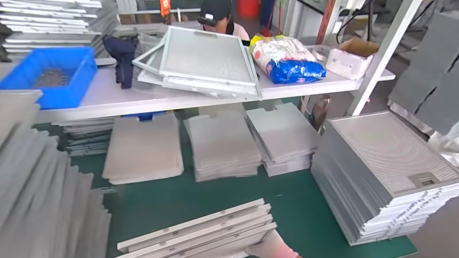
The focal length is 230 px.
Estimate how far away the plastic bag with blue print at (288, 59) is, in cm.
78.6
